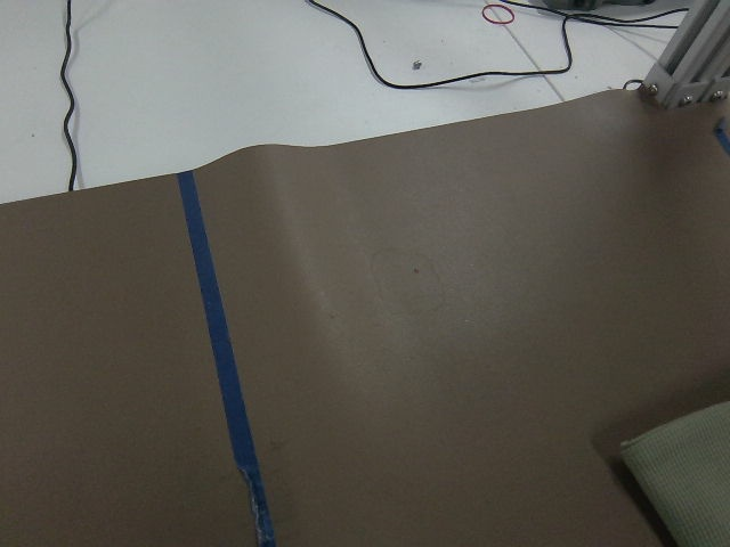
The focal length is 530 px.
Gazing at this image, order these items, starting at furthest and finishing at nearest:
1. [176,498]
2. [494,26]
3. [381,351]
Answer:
[494,26] > [381,351] > [176,498]

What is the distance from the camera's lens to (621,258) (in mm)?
343

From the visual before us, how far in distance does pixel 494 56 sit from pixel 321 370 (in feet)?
1.630

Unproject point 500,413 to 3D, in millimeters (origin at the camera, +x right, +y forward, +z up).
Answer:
(71, 280, -72)

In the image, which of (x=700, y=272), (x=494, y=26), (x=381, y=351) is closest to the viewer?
(x=381, y=351)

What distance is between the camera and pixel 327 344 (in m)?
0.293

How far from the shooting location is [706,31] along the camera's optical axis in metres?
0.369

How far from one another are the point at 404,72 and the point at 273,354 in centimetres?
42.5

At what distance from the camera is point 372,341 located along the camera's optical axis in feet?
0.974

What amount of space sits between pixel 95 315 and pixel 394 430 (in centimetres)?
17.5

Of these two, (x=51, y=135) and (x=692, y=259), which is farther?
(x=51, y=135)

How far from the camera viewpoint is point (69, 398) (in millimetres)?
267

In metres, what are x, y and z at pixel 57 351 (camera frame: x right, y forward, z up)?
(-0.163, 0.280, -0.040)

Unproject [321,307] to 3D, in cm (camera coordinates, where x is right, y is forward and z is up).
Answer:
(-2.6, 30.6, -1.8)

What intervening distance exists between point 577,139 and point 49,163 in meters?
0.455

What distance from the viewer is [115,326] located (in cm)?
29.0

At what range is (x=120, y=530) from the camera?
237mm

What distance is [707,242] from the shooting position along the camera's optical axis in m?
0.355

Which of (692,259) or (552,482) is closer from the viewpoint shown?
(552,482)

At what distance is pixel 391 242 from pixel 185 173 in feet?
0.473

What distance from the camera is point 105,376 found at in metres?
0.275

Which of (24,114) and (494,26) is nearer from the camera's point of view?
(24,114)

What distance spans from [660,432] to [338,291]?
188 mm
